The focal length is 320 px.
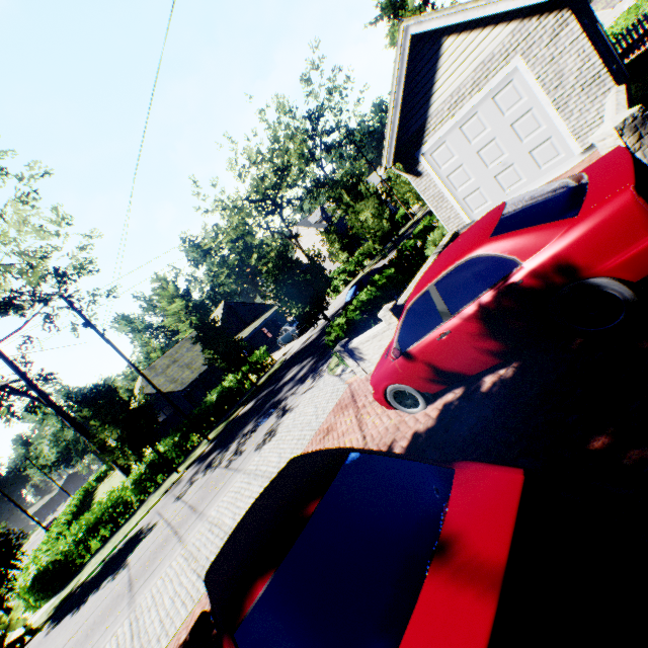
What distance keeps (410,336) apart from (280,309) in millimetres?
10547

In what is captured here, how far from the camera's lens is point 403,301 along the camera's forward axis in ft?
28.7

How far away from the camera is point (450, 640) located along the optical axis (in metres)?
1.25

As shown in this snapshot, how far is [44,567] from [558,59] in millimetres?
29096

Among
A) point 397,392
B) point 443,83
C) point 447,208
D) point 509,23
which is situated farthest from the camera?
point 447,208

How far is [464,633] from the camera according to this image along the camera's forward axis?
1.23 meters

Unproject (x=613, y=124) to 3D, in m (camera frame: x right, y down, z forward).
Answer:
(4.07, -2.82, 4.57)

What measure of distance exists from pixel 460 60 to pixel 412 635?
11.9m

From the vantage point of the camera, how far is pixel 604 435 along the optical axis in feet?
8.60

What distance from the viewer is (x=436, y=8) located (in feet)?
62.5

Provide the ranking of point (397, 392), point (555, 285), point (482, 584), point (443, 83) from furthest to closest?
1. point (443, 83)
2. point (397, 392)
3. point (555, 285)
4. point (482, 584)

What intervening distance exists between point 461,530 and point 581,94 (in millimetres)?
10898

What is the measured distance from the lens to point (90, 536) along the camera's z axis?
18.2 meters

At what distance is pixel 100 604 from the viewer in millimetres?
11289

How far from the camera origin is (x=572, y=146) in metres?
8.68

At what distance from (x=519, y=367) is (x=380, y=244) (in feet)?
54.4

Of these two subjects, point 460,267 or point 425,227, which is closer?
point 460,267

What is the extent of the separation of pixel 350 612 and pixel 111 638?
11.6m

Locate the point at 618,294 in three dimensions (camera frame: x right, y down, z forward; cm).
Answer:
(278, -28, 306)

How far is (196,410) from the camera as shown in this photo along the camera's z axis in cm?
2306

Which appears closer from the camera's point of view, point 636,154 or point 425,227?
point 636,154

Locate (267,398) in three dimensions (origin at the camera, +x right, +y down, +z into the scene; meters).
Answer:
(-3.27, 4.33, 18.84)

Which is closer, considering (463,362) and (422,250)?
(463,362)
